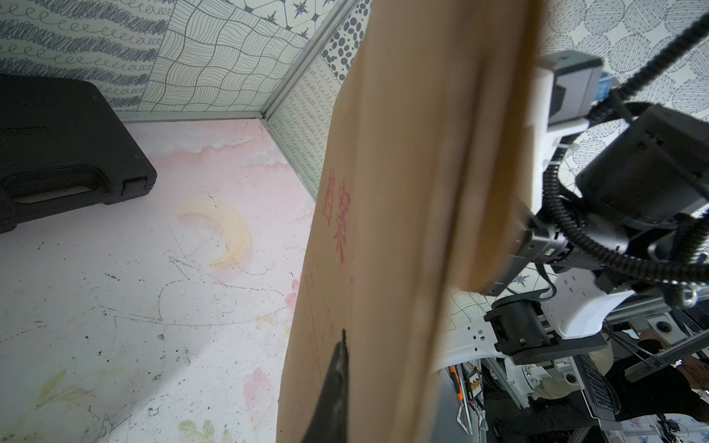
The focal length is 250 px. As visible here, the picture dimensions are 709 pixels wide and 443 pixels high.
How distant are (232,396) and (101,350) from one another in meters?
0.192

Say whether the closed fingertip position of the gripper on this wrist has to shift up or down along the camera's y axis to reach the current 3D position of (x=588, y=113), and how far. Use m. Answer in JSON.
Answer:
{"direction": "up", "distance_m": 0.109}

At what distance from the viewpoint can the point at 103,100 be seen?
16.35 inches

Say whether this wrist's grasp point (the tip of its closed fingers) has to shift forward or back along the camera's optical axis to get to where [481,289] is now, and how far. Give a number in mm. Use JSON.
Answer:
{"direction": "back", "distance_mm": 37}

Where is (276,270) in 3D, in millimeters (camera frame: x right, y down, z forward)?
(-171, 119, 582)

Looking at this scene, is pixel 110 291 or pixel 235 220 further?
pixel 235 220

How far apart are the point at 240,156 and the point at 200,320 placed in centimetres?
40.3

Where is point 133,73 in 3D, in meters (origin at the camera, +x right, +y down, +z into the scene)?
(-0.401, -0.247, 0.461)

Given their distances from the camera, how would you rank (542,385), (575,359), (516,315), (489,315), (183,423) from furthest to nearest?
(542,385) > (575,359) > (489,315) > (516,315) > (183,423)

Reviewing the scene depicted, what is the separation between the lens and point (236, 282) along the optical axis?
500 millimetres

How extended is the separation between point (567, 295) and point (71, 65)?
774 millimetres

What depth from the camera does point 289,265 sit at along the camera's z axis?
0.618 meters

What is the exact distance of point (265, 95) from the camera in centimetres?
80.7

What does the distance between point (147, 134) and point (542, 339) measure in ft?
2.605

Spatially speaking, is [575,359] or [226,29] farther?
[575,359]

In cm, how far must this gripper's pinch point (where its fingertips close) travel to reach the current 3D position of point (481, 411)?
113.9

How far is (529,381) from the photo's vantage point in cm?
119.0

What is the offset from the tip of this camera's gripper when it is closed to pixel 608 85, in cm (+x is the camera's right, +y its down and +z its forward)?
(15.0, -12.1, 4.8)

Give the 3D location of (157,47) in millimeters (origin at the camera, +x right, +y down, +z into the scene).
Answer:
(-348, -286, 451)

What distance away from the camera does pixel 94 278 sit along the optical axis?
0.354 metres

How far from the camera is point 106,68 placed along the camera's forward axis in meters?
0.422

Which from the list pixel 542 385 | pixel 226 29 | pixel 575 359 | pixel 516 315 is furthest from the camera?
pixel 542 385

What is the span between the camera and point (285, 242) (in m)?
0.644

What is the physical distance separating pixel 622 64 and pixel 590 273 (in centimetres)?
51.3

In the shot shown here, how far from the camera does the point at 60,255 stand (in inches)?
13.41

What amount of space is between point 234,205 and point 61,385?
366 mm

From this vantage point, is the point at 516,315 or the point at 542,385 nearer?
the point at 516,315
